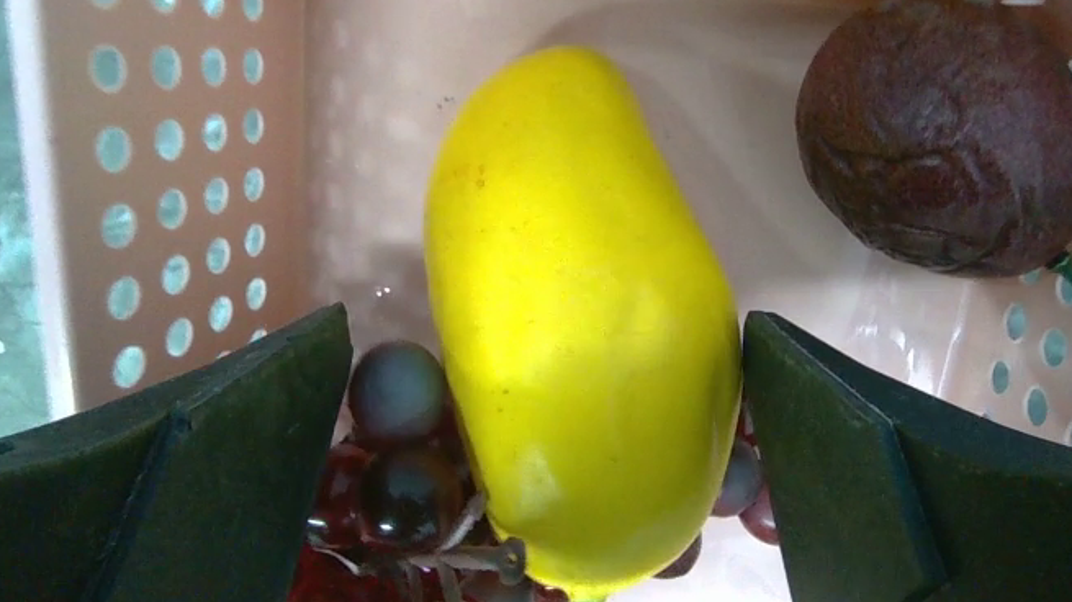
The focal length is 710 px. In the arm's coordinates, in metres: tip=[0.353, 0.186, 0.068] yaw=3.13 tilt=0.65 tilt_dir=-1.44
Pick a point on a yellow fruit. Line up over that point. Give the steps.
Yellow fruit: pixel (583, 300)
Going straight down, the gripper lands at: (546, 324)
Error right in the image ≈ 0.010 m
Error up in the image ≈ 0.012 m
Image right, in the arm's axes = (cos(yaw), sin(yaw)) = (cos(3.13), sin(3.13)) = (-1.000, 0.012)
Image up, in the arm's axes = (-sin(yaw), cos(yaw)) = (-0.012, -1.000)
Move = error right × image right + error up × image up = 0.010 × (-1.000, 0.012) + 0.012 × (-0.012, -1.000) = (-0.010, -0.012) m
New position = tip + move = (0.353, 0.186) + (-0.010, -0.012) = (0.343, 0.174) m
Length of the move = √((-0.010)² + (-0.012)²) = 0.016 m
Lined up before moving (within 0.02 m)? 0.016 < 0.02, so yes
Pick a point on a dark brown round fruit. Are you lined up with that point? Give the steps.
Dark brown round fruit: pixel (950, 120)
Going straight down, the gripper lands at: (546, 324)
Error right in the image ≈ 0.077 m
Error up in the image ≈ 0.043 m
Image right, in the arm's axes = (cos(yaw), sin(yaw)) = (cos(3.13), sin(3.13)) = (-1.000, 0.012)
Image up, in the arm's axes = (-sin(yaw), cos(yaw)) = (-0.012, -1.000)
Move = error right × image right + error up × image up = 0.077 × (-1.000, 0.012) + 0.043 × (-0.012, -1.000) = (-0.078, -0.042) m
New position = tip + move = (0.353, 0.186) + (-0.078, -0.042) = (0.275, 0.144) m
Length of the move = √((-0.078)² + (-0.042)²) = 0.089 m
Lined up (within 0.02 m)? 0.089 ≥ 0.02, so no
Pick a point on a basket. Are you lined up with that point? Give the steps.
Basket: pixel (274, 0)
Going straight down, the gripper lands at: (546, 324)
Error right in the image ≈ -0.074 m
Error up in the image ≈ 0.069 m
Image right, in the arm's axes = (cos(yaw), sin(yaw)) = (cos(3.13), sin(3.13)) = (-1.000, 0.012)
Image up, in the arm's axes = (-sin(yaw), cos(yaw)) = (-0.012, -1.000)
Move = error right × image right + error up × image up = -0.074 × (-1.000, 0.012) + 0.069 × (-0.012, -1.000) = (0.073, -0.070) m
New position = tip + move = (0.353, 0.186) + (0.073, -0.070) = (0.426, 0.116) m
Length of the move = √(0.073² + (-0.070)²) = 0.101 m
Lined up (within 0.02 m)? 0.101 ≥ 0.02, so no
